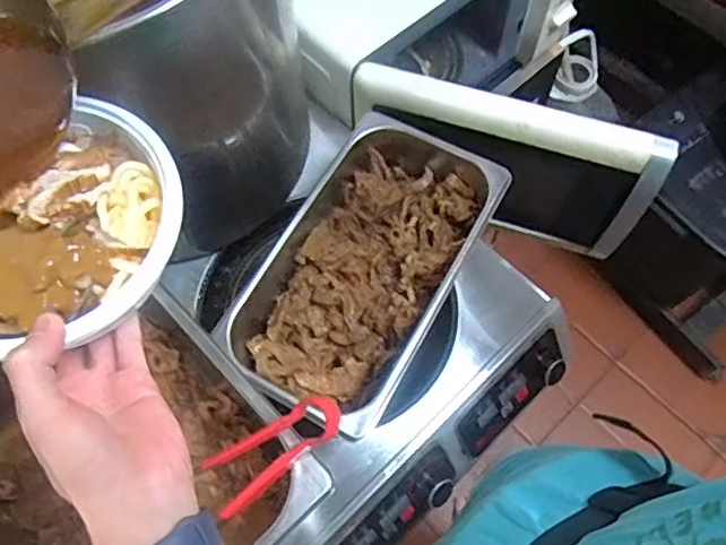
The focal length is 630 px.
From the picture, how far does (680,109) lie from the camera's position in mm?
1351

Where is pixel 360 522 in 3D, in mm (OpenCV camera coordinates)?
(-3, 242, 613)

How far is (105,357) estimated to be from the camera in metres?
0.393

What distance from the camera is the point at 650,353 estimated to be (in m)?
1.519

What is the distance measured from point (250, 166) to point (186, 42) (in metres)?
0.140

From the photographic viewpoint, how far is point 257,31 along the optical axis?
584 mm

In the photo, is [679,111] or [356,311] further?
[679,111]

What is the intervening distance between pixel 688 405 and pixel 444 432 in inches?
42.11

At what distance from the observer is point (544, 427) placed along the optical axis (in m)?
1.469

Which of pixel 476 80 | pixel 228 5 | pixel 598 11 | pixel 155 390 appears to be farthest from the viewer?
pixel 598 11

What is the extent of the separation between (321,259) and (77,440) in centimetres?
36.8

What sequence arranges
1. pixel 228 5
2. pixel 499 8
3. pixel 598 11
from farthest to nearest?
pixel 598 11 > pixel 499 8 > pixel 228 5

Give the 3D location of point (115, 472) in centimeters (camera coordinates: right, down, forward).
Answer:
(-12.5, 10.1, 32.0)

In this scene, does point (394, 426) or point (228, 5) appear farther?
point (394, 426)

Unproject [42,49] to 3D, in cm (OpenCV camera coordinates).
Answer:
(-19.0, -13.3, 37.6)

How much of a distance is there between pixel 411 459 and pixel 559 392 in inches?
37.68

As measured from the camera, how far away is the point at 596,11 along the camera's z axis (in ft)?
5.337

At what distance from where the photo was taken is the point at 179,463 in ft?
1.130

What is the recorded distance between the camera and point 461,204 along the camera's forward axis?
0.678 m

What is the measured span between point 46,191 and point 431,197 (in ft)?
1.402

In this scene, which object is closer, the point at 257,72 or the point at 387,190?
the point at 257,72

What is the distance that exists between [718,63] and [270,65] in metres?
1.144

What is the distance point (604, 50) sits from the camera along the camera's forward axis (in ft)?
5.609
